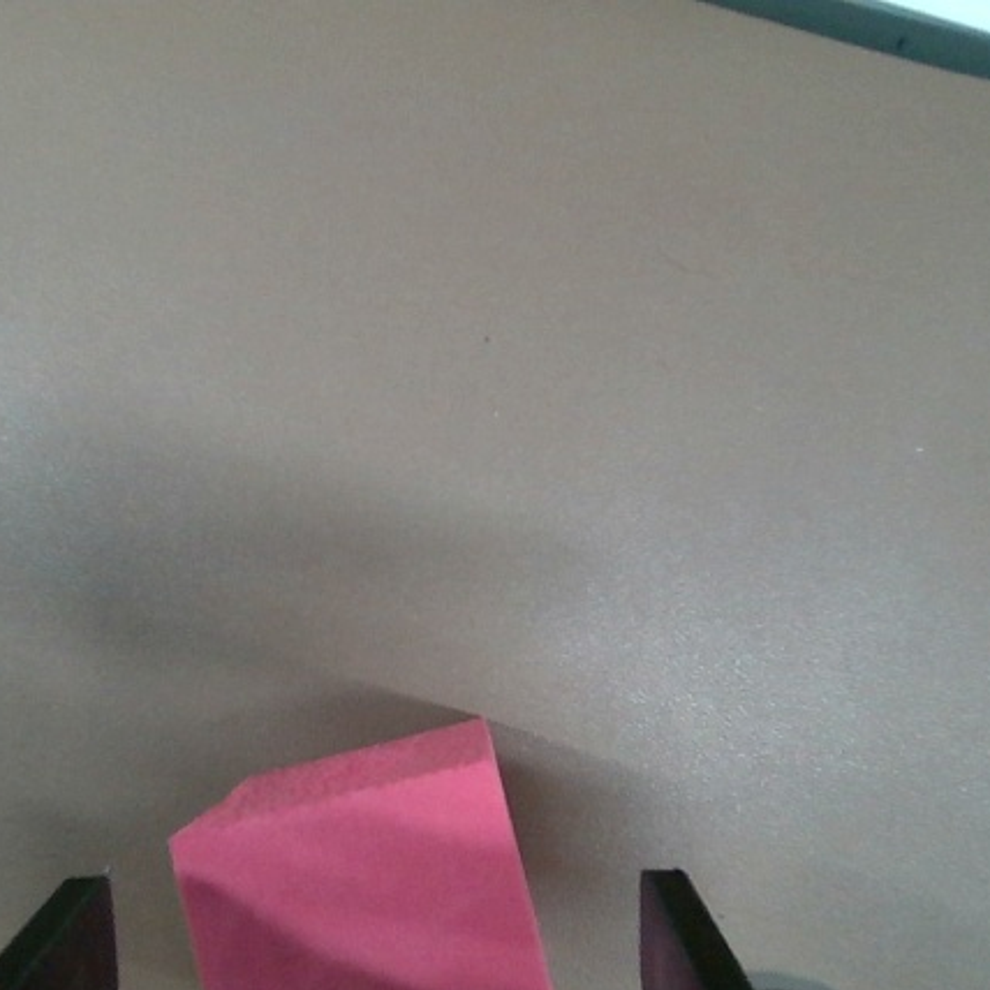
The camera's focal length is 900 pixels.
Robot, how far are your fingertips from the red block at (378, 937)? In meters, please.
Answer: 0.011
